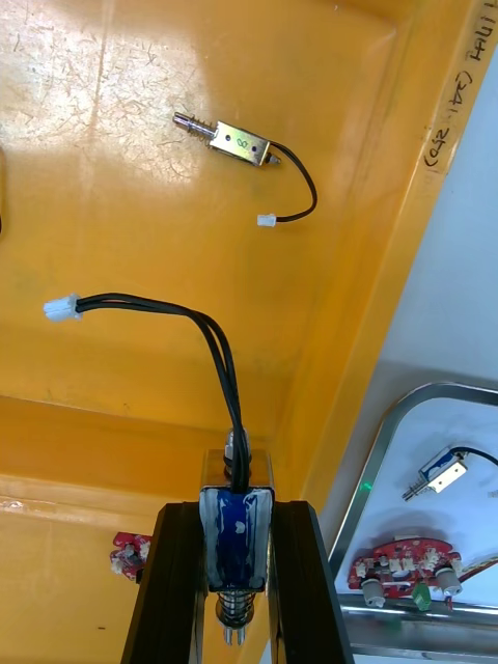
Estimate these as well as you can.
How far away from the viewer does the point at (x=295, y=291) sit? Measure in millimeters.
262 millimeters

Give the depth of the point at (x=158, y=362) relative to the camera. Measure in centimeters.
27.4 centimeters

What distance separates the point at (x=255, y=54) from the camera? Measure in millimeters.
216 millimeters

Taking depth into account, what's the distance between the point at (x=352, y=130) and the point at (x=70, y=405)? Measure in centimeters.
25.1 centimeters

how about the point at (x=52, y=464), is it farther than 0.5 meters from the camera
no

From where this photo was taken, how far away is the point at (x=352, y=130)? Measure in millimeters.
231 millimeters

